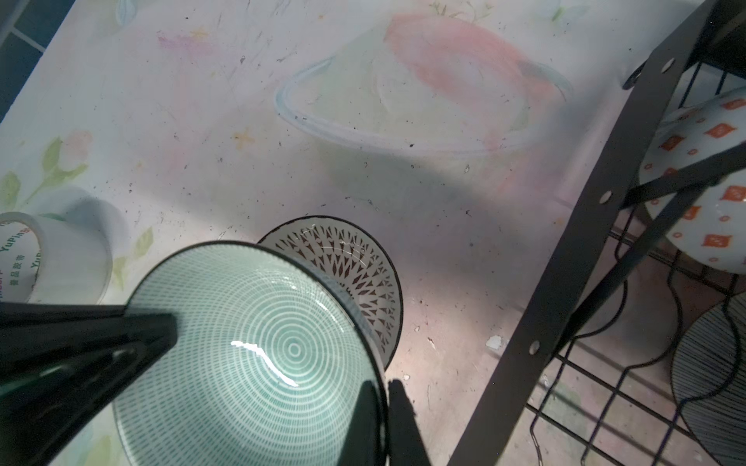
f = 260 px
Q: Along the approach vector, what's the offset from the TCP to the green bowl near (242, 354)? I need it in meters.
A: 0.036 m
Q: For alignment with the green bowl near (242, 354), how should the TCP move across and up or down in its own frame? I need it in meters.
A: left: 0.069 m, then down: 0.021 m
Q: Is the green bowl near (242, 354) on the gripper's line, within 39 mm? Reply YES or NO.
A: NO
